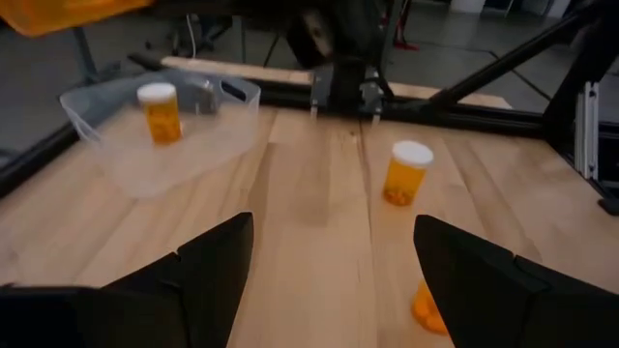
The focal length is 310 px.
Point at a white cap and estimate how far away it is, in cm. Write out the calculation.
Position in the image: (413, 155)
Edges: (392, 147), (432, 160)
Span in the image = √((432 - 392)² + (160 - 147)²) = 42 px
Real span ≈ 4.5 cm
Depth = focal length · real span / span in the image = 310 · 4.5 / 42 = 33.2 cm
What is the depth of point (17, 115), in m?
2.079
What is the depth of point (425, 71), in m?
3.024
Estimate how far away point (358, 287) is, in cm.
28.5
